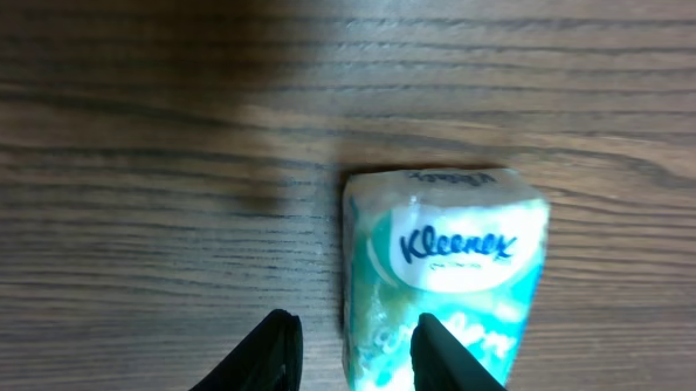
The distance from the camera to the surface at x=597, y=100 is 10.9cm.
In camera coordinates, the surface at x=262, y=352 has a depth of 7.1cm.
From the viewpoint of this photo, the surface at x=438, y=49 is 9.6cm away.
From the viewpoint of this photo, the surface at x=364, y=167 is 10.9cm away.
